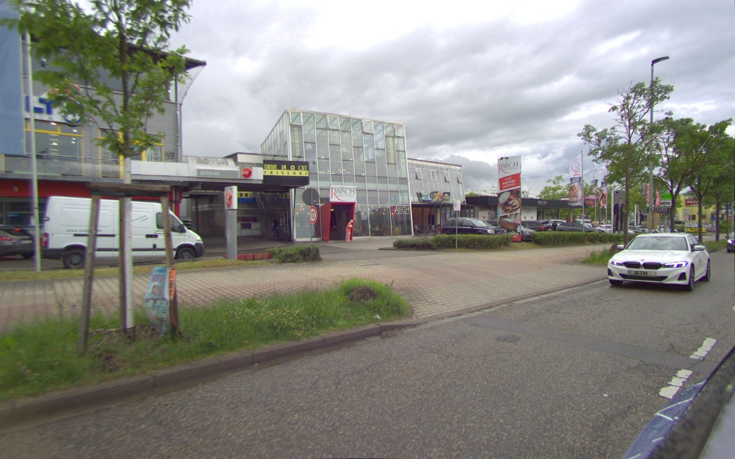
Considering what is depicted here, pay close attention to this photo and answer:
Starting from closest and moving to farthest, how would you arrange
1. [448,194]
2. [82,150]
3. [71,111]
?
[71,111], [82,150], [448,194]

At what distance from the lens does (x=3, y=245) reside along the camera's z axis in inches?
652

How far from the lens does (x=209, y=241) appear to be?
3126cm

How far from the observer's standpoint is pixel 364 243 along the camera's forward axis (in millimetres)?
27158

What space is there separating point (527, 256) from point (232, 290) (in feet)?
44.2

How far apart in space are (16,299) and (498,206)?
24.8m

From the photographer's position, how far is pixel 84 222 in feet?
43.3

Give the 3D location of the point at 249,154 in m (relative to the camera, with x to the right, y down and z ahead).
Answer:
(-11.18, -6.73, 37.72)

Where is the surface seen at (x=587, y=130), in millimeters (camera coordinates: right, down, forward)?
(10653, -4331, 18047)

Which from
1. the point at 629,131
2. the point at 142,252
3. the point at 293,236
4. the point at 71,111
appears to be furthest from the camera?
the point at 293,236

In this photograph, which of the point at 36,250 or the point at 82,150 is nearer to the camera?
the point at 36,250

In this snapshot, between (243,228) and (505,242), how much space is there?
25768mm

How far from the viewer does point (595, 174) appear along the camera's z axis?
31.0m

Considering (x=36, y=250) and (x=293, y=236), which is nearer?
(x=36, y=250)

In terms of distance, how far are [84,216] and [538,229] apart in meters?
24.5

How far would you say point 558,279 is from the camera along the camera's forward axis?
36.4 ft

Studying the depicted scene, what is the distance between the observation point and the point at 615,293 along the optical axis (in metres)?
8.97

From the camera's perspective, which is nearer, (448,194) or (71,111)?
(71,111)

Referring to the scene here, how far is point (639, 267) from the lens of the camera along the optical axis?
998cm

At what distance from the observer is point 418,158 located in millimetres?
42060

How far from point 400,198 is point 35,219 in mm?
27868

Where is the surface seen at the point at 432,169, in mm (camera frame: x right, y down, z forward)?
(7894, -6120, 43229)

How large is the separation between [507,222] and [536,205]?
34196 mm
